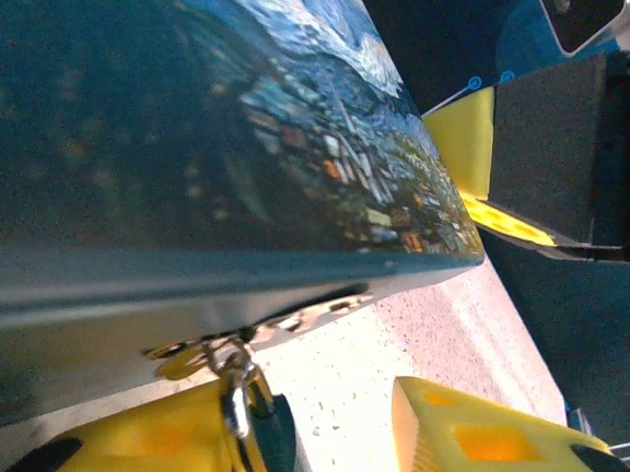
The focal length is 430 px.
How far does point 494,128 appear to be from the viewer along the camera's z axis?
130mm

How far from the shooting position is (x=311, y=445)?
138 millimetres

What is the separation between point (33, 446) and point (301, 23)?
0.094 meters

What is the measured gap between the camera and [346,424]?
0.517 feet

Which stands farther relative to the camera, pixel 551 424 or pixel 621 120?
pixel 621 120

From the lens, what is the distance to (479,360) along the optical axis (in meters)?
0.327

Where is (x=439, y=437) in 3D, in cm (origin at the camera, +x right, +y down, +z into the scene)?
(1.9, 3.1, 6.4)

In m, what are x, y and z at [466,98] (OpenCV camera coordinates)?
(0.047, -0.043, 0.133)

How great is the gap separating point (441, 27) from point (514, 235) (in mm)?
571

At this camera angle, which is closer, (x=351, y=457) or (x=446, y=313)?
(x=351, y=457)

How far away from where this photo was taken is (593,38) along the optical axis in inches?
6.40

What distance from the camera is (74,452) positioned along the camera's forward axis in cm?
6.0

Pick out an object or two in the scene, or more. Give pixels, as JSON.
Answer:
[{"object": "padlock", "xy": [247, 419]}, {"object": "metal hasp", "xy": [295, 321]}]

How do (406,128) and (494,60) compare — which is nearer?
(406,128)

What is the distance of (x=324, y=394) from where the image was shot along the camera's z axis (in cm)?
15.5

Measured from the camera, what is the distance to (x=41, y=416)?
0.269 ft

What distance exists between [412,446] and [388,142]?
59 millimetres

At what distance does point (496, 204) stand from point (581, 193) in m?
0.024
